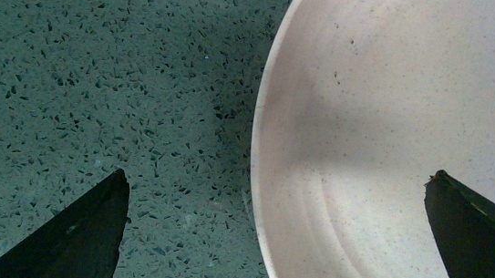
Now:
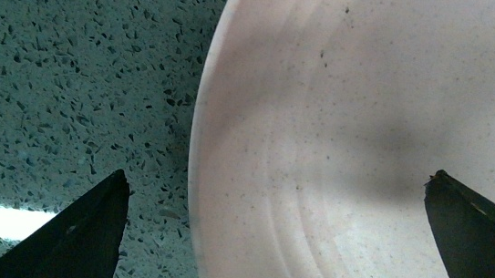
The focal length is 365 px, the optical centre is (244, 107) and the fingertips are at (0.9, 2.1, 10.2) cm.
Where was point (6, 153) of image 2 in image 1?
[86, 162]
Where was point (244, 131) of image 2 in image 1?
[282, 134]
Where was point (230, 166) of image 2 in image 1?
[273, 161]
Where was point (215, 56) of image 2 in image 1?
[267, 81]
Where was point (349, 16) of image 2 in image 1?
[354, 46]
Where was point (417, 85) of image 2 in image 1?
[408, 96]
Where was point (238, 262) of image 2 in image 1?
[282, 239]
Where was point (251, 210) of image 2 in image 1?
[289, 197]
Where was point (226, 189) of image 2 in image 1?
[271, 179]
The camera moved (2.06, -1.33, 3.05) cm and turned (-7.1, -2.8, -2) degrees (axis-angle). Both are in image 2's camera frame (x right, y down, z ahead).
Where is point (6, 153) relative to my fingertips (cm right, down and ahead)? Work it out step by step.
In image 1: (86, 162)
Lens distortion: small
Without the rotation = (86, 162) rotated by (7.1, 2.8, 2) degrees = (107, 111)
Shift in x = 107 - 6 = 101 px
Pixels from centre = 107 - 244 = -137 px
Depth = (focal length * move right - pixels from centre * move ahead) / shift = (365 * 2.06 - (-137) * 3.05) / 101 = (751.9 - (-417.85)) / 101 = 1169.75 / 101 = 11.6 cm
Right of the camera = (x - centre x) * depth / focal length = (6 - 244) * 11.6 / 365 = -7.6 cm
Down from the camera = (y - centre y) * depth / focal length = (153 - 107) * 11.6 / 365 = 1.5 cm
From the fingertips = (right, down, depth) - fingertips = (-7.6, 1.5, 11.6) - (0.9, 2.1, 10.2) = (-8.5, -0.6, 1.4) cm
Between the fingers? no
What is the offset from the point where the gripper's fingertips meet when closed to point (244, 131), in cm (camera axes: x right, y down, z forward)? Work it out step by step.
In image 1: (282, 134)
Lens distortion: small
Without the rotation = (282, 134) rotated by (7.1, 2.8, 2) degrees = (300, 90)
Shift in x = 300 - 244 = 56 px
Pixels from centre = 300 - 244 = 56 px
Depth = (focal length * move right - pixels from centre * move ahead) / shift = (365 * 2.06 - 56 * 3.05) / 56 = (751.9 - 170.8) / 56 = 581.1 / 56 = 10.4 cm
Right of the camera = (x - centre x) * depth / focal length = (244 - 244) * 10.4 / 365 = 0.0 cm
Down from the camera = (y - centre y) * depth / focal length = (131 - 107) * 10.4 / 365 = 0.7 cm
From the fingertips = (right, down, depth) - fingertips = (0.0, 0.7, 10.4) - (0.9, 2.1, 10.2) = (-0.9, -1.4, 0.2) cm
Between the fingers? maybe
